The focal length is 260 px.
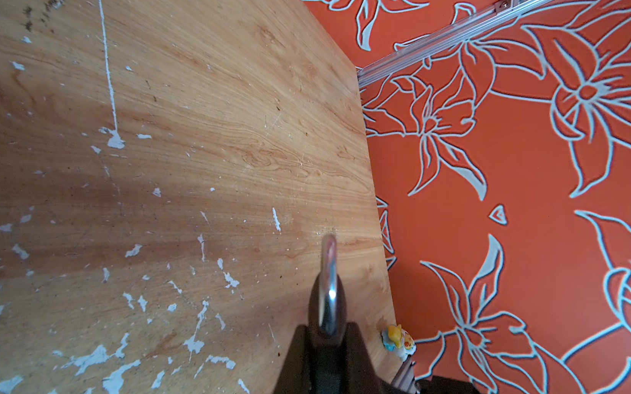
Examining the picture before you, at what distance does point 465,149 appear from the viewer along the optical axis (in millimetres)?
611

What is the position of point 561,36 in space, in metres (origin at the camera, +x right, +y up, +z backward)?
(0.530, 0.324, -0.524)

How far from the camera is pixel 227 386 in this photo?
0.753 feet

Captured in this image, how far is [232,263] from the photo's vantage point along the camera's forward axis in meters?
0.256

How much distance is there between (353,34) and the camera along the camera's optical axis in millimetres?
627

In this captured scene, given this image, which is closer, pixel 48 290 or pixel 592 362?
pixel 48 290

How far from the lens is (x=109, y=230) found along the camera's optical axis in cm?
18.1

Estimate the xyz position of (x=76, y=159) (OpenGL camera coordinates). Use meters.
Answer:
(-0.156, 0.023, -0.173)

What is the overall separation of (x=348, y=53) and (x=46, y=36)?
0.639 meters

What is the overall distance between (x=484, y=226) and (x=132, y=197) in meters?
0.650

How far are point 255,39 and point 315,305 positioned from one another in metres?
0.364

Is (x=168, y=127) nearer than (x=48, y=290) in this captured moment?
No

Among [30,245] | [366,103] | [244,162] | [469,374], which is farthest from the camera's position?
[366,103]

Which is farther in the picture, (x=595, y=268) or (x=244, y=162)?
(x=595, y=268)

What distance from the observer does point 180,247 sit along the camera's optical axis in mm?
217

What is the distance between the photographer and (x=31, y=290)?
14.7 cm

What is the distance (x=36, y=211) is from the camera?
0.506 ft

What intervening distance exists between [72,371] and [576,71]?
33.00 inches

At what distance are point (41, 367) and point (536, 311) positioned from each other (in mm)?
715

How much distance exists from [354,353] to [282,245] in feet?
0.826

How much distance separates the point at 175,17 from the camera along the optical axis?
0.254 metres

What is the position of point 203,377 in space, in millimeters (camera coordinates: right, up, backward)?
(-90, -136, -214)

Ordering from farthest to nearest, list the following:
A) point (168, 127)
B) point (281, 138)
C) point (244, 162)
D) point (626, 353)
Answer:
point (626, 353) > point (281, 138) > point (244, 162) > point (168, 127)
